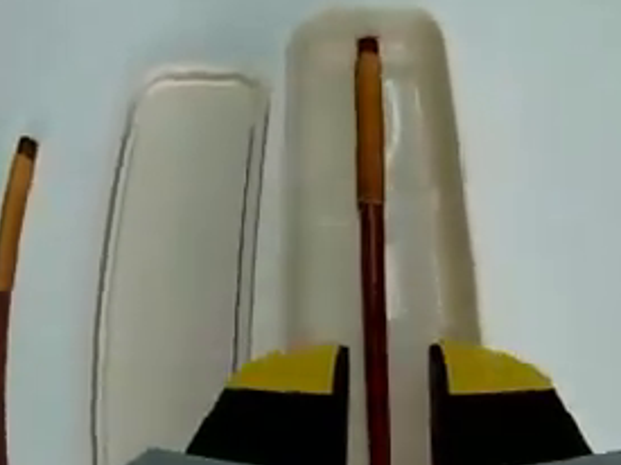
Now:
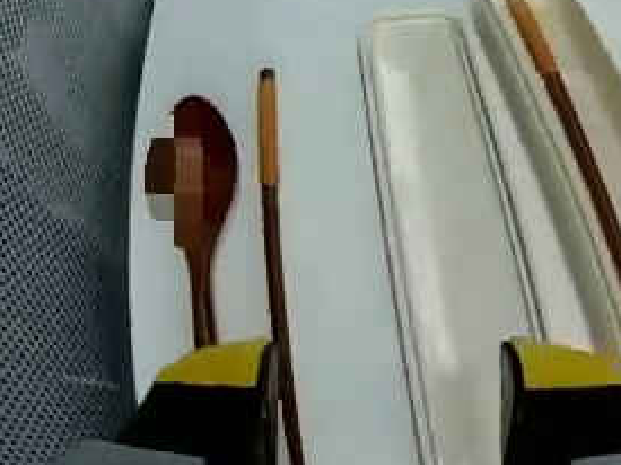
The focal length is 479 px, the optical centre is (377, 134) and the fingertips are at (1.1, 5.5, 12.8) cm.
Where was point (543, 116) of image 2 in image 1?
[326, 237]
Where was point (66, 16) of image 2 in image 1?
out of view
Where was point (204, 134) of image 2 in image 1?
out of view
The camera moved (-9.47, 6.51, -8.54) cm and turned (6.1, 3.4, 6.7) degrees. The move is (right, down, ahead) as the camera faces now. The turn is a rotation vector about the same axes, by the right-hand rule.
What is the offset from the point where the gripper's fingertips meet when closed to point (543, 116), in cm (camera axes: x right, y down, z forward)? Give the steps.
In image 1: (326, 237)
Lens distortion: small
With the camera's turn undone = (326, 237) rotated by (-6.1, -3.4, -6.7) degrees = (311, 300)
Parallax in x = 311 − 543 = -232 px
Pixels from centre = 311 − 377 = -66 px
Depth = (focal length × move right − pixels from centre × move ahead) ÷ parallax = (479 × (-9.47) − (-66) × (-8.54)) ÷ (-232) = (-4536.13 − 563.64) ÷ (-232) = -5099.77 ÷ (-232) = 22.0 cm
Right of the camera ≈ 8.0 cm
Down from the camera ≈ -0.9 cm
From the fingertips = (right, down, depth) − fingertips = (8.0, -0.9, 22.0) − (1.1, 5.5, 12.8) = (6.9, -6.4, 9.2) cm
Between the fingers? no
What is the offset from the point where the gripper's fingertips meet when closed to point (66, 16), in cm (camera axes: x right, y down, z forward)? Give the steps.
In image 1: out of view, so can't triangulate
Estimated depth ≈ 21.1 cm
Right of the camera ≈ -16.6 cm
Down from the camera ≈ -6.3 cm
From the fingertips = (right, down, depth) − fingertips = (-16.6, -6.3, 21.1) − (1.1, 5.5, 12.8) = (-17.7, -11.8, 8.3) cm
Between the fingers? no
